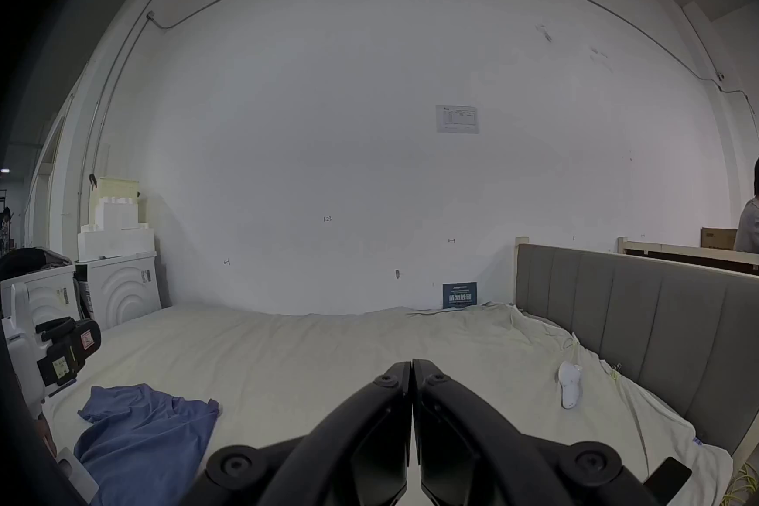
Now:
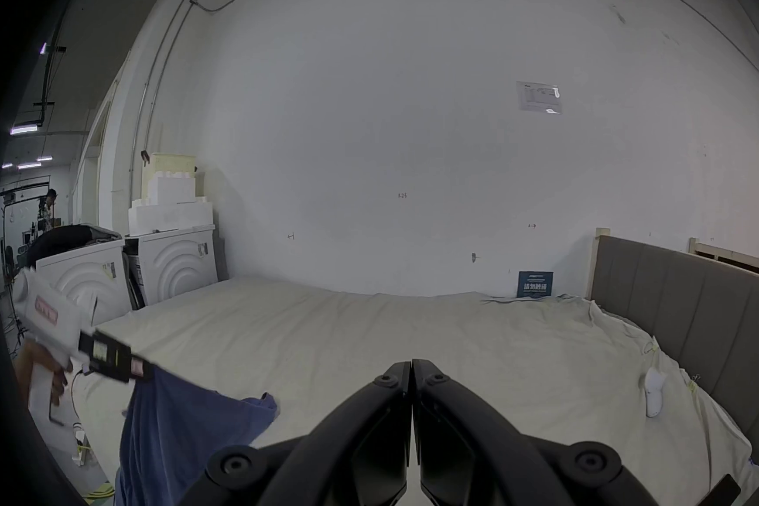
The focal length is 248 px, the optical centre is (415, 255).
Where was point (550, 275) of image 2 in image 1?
[474, 285]
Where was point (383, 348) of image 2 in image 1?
[308, 362]
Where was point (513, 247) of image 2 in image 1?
[435, 261]
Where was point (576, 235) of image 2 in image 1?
[497, 245]
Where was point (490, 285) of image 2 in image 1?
[415, 299]
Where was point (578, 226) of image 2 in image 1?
[497, 237]
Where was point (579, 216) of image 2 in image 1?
[498, 227]
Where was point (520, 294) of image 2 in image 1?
[446, 305]
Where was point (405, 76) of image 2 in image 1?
[332, 103]
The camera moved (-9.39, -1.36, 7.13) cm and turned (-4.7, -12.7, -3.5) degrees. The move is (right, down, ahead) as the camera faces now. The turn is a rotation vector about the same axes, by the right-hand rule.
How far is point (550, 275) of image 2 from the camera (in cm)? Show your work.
Same point in image 1: (474, 285)
Lens distortion: too large to triangulate
Depth by eye ≈ 109.2 cm
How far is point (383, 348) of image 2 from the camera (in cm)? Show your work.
Same point in image 1: (308, 362)
Lens distortion: too large to triangulate
Depth by eye ≈ 66.9 cm
